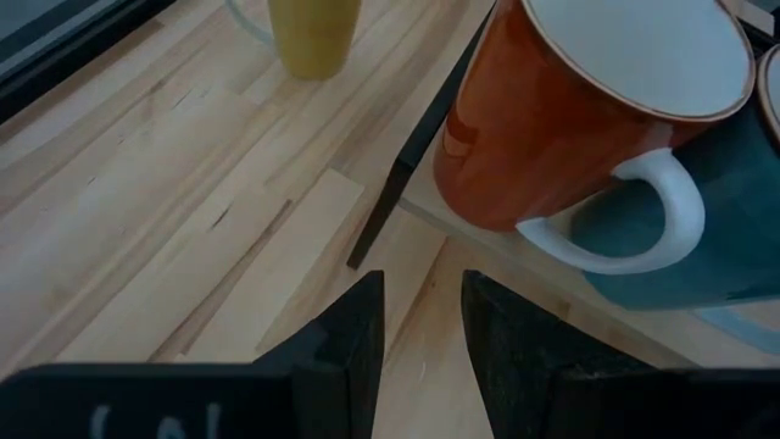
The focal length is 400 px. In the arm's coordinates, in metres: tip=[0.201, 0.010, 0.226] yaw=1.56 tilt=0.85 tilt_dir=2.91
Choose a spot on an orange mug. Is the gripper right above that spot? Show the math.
Orange mug: at (585, 110)
Going straight down, the gripper lands at: (336, 379)
Error right in the image ≈ 0.045 m
Error up in the image ≈ 0.054 m
Image right, in the arm's axes = (cos(yaw), sin(yaw)) = (cos(1.56), sin(1.56)) = (0.011, 1.000)
Image up, in the arm's axes = (-sin(yaw), cos(yaw)) = (-1.000, 0.011)
Move = error right · image right + error up · image up = 0.045 · (0.011, 1.000) + 0.054 · (-1.000, 0.011) = (-0.054, 0.046) m
Goal = tip + move = (0.201, 0.010) + (-0.054, 0.046) = (0.147, 0.056) m
Distance to move = √((-0.054)² + 0.046²) = 0.071 m
Lined up (within 0.02 m)? 0.071 ≥ 0.02, so no
